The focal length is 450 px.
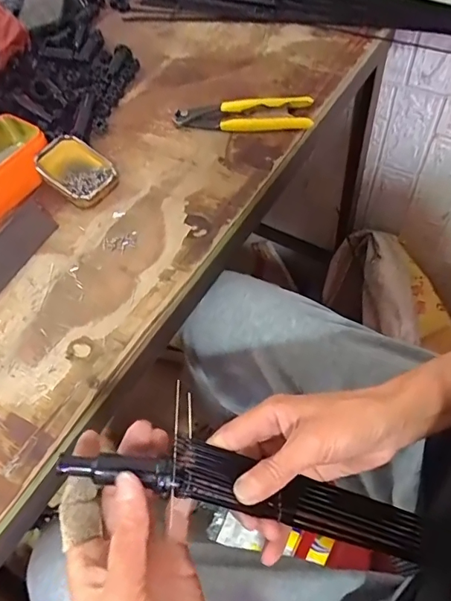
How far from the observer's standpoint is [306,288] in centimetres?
122.7

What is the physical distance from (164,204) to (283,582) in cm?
37.8

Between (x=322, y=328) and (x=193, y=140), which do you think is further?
(x=193, y=140)

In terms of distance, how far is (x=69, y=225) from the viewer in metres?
0.486

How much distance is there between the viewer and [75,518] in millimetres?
273

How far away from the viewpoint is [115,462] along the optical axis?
0.273m

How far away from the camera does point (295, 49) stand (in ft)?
1.866

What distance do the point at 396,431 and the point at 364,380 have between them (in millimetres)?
154

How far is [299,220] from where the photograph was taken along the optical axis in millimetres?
1033

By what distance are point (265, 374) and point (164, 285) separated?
5.36 inches

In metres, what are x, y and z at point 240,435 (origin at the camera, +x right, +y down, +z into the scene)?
(0.010, 0.093, 0.310)

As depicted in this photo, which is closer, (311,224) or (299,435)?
(299,435)

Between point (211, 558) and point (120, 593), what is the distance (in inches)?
7.42

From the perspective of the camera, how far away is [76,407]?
1.257 feet

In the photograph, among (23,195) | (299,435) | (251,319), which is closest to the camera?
(299,435)

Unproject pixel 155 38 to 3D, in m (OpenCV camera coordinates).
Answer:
(-0.096, -0.363, 0.627)

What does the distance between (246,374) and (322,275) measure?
0.733 m

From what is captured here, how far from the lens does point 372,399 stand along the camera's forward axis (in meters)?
0.311

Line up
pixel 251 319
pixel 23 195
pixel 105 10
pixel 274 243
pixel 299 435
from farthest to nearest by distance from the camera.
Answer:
1. pixel 274 243
2. pixel 105 10
3. pixel 23 195
4. pixel 251 319
5. pixel 299 435

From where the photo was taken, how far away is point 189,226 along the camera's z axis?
1.533 feet

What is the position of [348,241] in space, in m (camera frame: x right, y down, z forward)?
(0.252, -0.121, 0.928)

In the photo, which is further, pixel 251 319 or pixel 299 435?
pixel 251 319

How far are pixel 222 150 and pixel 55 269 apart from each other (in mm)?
225
